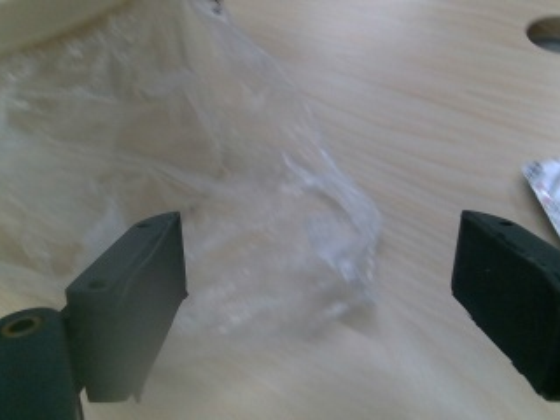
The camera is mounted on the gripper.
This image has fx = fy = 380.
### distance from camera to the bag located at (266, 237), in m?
approximately 0.196 meters

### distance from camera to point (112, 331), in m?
approximately 0.065 meters

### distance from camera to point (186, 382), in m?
approximately 0.173 meters

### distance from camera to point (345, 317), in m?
approximately 0.180 meters

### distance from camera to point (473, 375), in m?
approximately 0.159 meters

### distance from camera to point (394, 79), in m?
approximately 0.270 meters

